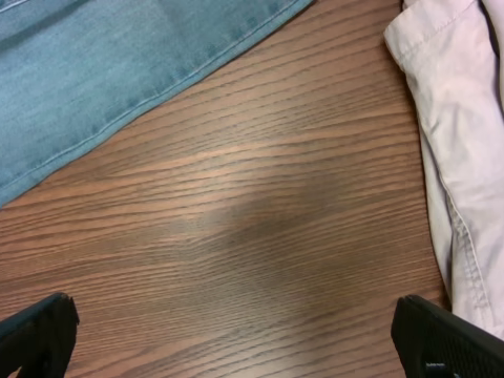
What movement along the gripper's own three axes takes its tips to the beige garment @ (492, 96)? 18.9 cm right / 2.9 cm up / 18.3 cm forward
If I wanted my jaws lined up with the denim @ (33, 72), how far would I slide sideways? 18.6 cm left
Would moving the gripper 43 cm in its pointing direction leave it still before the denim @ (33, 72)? No
